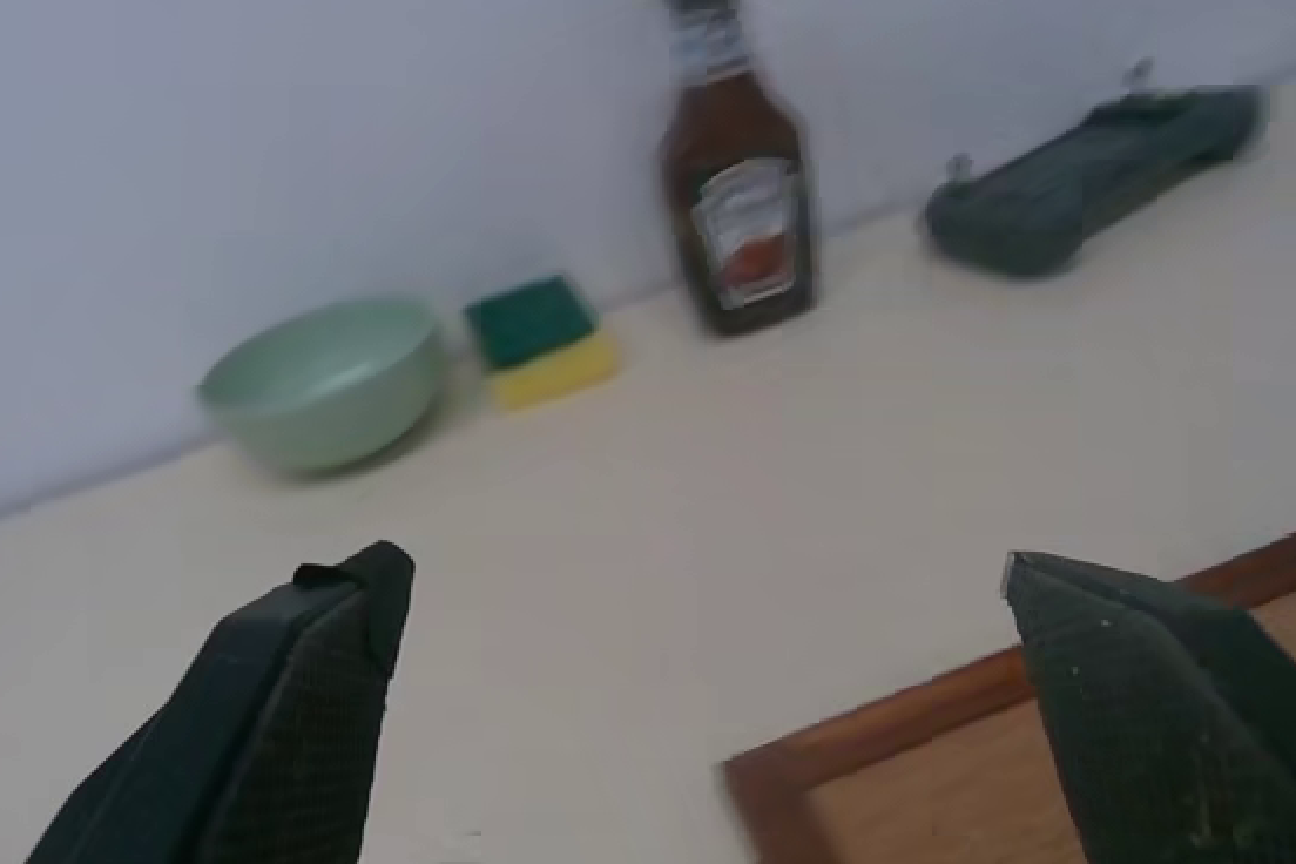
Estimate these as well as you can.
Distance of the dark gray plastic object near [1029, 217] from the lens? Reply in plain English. The dark gray plastic object near [1029, 217] sits 48.0 cm from the camera.
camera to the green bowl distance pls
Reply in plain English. Measured from the camera, the green bowl is 53.9 cm away.
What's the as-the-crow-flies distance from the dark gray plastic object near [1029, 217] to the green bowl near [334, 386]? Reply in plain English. Going straight from the dark gray plastic object near [1029, 217] to the green bowl near [334, 386] covers 39.4 cm.
